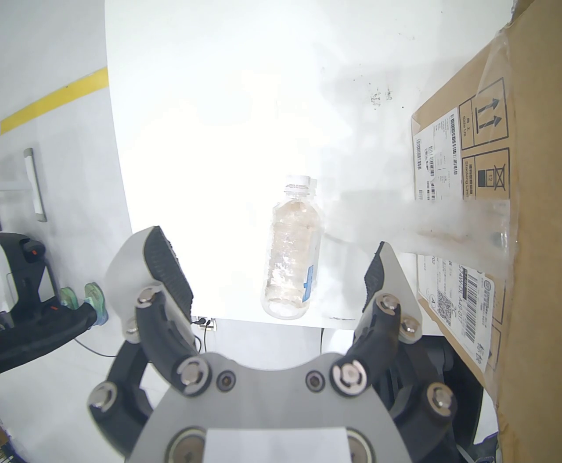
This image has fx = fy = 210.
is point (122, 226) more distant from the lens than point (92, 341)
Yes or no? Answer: No.
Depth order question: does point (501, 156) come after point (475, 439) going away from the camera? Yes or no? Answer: No.
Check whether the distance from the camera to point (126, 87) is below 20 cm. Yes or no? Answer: No.
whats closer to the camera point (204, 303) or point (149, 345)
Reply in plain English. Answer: It's point (149, 345).
